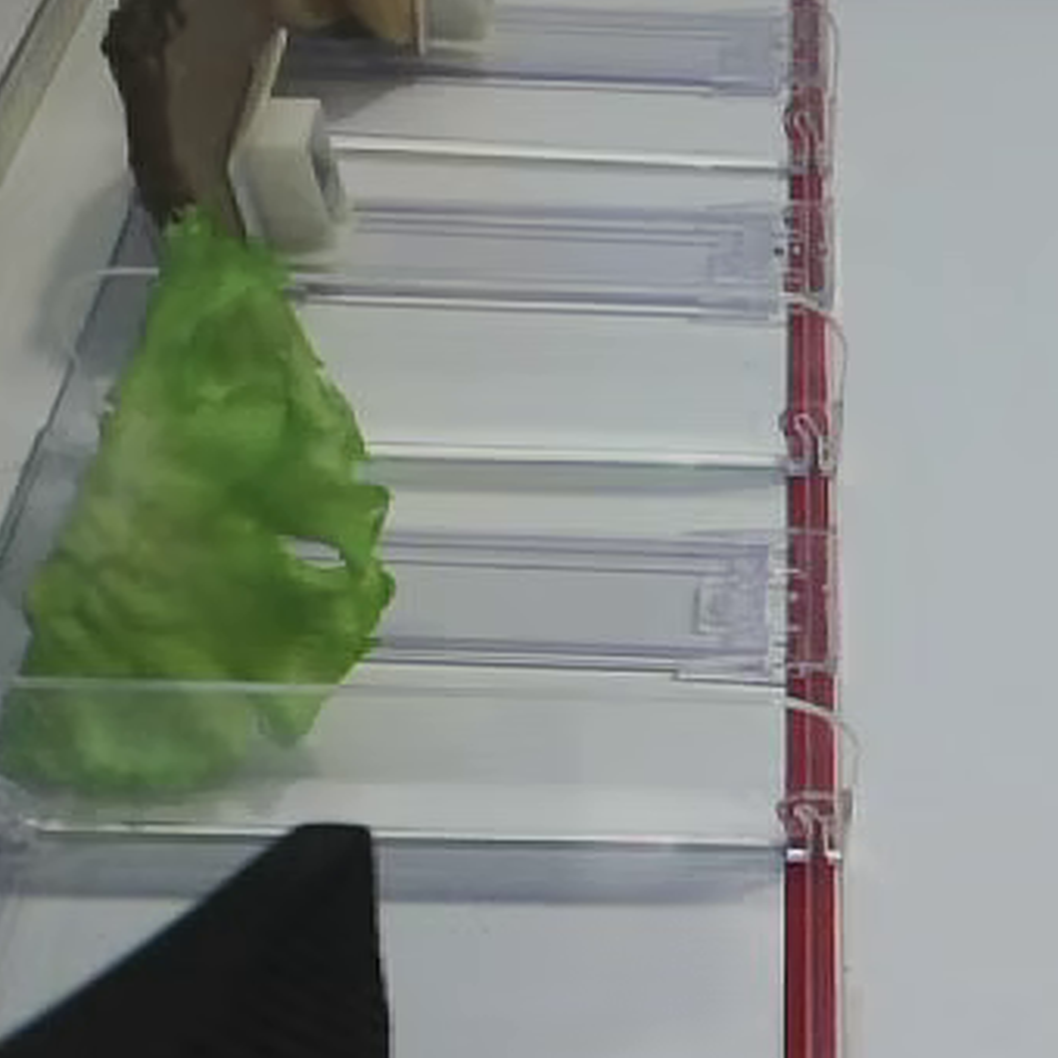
Question: On a centred gripper, which side is a bumper pad against the lettuce leaf at pixel (197,524) least needed, left or right?
Options: left | right
Answer: right

Question: To widen the gap between the red strip at pixel (813,670) and the lettuce leaf at pixel (197,524), which way in the picture should the red strip at pixel (813,670) be slid, left or right?
Options: left | right
Answer: right

Question: Would the red strip at pixel (813,670) survive a crop that discards the left half of the image?
Options: yes | no
Answer: yes

